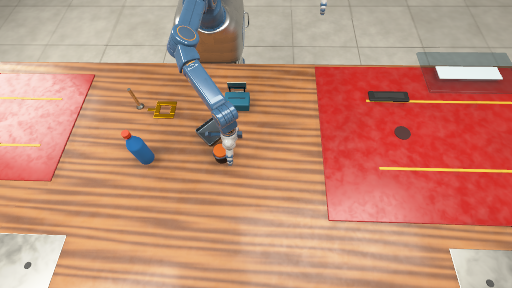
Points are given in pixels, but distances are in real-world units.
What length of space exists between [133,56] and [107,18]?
680 mm

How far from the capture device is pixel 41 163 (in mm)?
1177

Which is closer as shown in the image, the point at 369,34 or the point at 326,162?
the point at 326,162

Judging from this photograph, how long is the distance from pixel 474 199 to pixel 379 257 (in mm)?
464

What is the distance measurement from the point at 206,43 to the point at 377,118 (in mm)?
913

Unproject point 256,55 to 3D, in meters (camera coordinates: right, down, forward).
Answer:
(0.005, -0.822, 2.484)

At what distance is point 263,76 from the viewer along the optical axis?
139.3cm

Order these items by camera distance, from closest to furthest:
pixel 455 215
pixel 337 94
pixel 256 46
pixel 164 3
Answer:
pixel 455 215
pixel 337 94
pixel 256 46
pixel 164 3

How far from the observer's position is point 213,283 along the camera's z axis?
0.946m

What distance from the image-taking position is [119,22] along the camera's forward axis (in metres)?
2.752

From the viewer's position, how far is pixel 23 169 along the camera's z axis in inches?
45.89

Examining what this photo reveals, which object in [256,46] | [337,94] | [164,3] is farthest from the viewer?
[164,3]

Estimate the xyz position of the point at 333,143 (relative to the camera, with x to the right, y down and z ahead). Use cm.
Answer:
(34.4, -0.2, 118.8)

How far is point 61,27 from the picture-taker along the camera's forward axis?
2.737 meters

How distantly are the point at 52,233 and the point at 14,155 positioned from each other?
444 mm

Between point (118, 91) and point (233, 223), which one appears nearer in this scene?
point (233, 223)

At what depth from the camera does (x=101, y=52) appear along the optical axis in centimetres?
255.3

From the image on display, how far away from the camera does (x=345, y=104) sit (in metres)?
1.286

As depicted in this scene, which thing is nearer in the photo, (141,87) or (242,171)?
(242,171)

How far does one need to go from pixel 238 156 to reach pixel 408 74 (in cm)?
96.6

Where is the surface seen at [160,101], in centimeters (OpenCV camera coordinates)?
(-47.2, -21.0, 132.2)

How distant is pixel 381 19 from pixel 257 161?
2364 millimetres

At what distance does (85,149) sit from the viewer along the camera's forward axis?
47.79 inches
